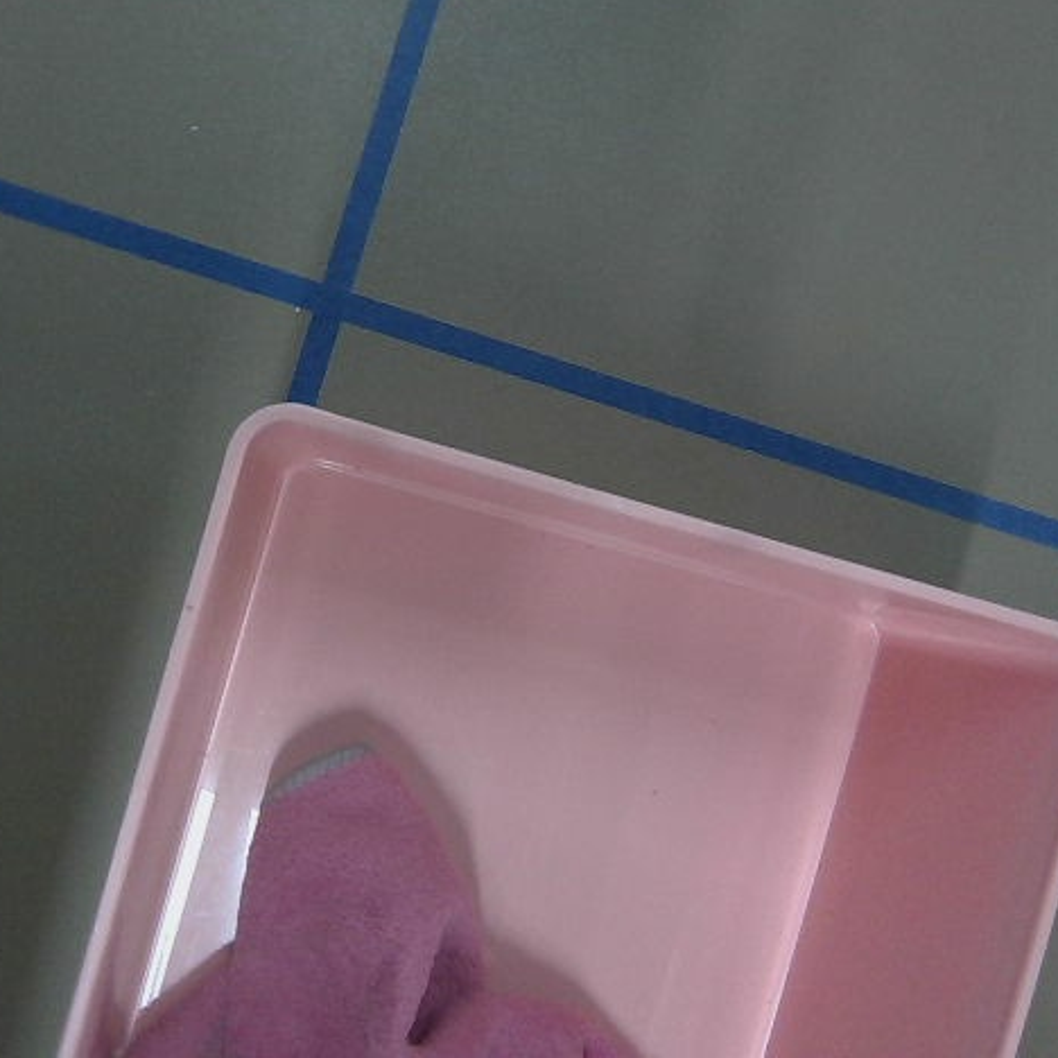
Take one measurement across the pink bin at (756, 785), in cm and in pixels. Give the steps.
True span ≈ 24.5 cm
Opposite edges: (153, 723), (1033, 974)
Span in the image = √((1033 − 153)² + (974 − 723)²) = 915 px
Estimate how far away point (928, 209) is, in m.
0.374
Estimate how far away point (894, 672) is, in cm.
36.6
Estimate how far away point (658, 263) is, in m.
0.365
